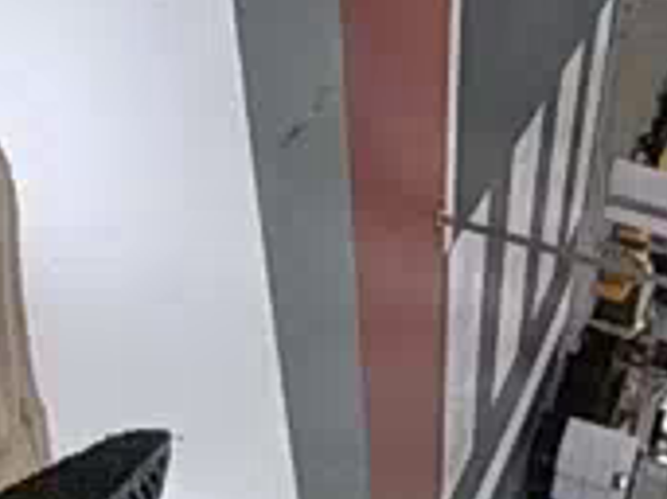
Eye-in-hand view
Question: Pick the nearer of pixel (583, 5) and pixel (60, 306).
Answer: pixel (60, 306)

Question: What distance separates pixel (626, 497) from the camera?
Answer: about 27.9 feet

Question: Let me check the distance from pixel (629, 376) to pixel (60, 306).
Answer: about 32.4 feet

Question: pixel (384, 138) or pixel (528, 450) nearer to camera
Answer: pixel (384, 138)

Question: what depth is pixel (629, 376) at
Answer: about 31.4 feet

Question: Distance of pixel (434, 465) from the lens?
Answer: about 16.6 feet

